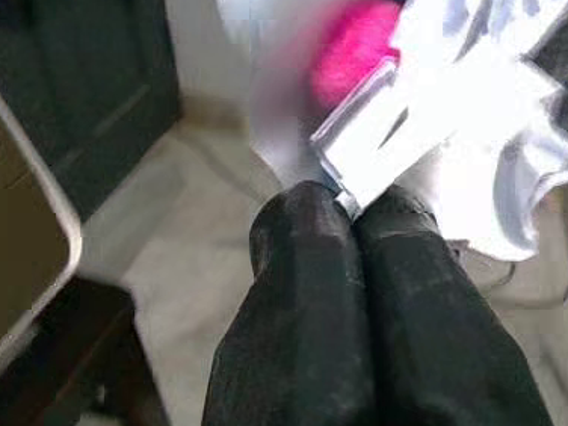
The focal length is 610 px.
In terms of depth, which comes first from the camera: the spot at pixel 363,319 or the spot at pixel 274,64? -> spot at pixel 363,319
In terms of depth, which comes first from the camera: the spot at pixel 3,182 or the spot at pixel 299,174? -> spot at pixel 299,174
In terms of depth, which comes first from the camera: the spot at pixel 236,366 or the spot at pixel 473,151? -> spot at pixel 236,366
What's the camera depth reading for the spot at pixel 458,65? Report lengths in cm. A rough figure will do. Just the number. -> 9
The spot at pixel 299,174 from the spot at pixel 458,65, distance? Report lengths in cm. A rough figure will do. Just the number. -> 3
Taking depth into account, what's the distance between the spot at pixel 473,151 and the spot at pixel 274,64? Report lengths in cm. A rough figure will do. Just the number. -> 3
